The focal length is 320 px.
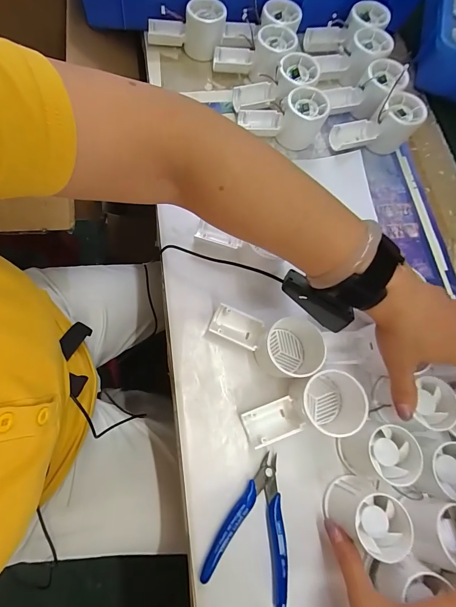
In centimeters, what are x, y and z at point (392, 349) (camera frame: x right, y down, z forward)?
(13.8, 3.8, 31.2)

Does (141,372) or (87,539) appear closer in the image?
(87,539)

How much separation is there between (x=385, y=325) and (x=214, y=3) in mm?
502

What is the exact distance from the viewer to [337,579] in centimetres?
33.7

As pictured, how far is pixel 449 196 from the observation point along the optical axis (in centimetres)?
50.0

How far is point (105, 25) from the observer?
464mm

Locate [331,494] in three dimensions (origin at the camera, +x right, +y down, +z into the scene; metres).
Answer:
(0.096, 0.189, 0.355)

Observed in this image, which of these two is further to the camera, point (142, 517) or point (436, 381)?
point (142, 517)

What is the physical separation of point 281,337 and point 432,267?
0.234 metres

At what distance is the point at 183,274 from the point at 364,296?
19.7cm

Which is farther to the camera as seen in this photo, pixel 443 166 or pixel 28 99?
pixel 443 166

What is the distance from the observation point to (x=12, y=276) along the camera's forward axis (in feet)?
0.722

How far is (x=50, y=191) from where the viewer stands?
168mm

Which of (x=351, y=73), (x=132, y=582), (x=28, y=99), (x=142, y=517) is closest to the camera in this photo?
(x=28, y=99)

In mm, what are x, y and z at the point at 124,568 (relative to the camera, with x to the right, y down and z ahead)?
(-305, 737, 906)

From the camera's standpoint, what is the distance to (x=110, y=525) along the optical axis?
41.3 centimetres

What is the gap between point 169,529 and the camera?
0.451 metres

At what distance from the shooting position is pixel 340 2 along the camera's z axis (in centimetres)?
49.2

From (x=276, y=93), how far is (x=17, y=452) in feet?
1.729

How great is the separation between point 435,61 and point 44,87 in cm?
58.4

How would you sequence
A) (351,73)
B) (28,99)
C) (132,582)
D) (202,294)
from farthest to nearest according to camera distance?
1. (132,582)
2. (351,73)
3. (202,294)
4. (28,99)

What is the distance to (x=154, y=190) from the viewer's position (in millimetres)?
229

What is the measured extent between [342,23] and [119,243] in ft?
2.255
